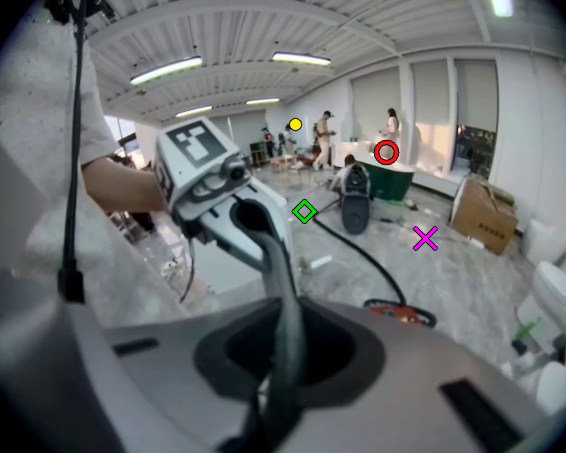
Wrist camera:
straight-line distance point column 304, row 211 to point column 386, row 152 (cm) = 272
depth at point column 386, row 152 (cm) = 285
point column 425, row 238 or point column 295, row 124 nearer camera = point column 425, row 238
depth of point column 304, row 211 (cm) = 213
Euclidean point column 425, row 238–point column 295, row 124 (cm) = 668
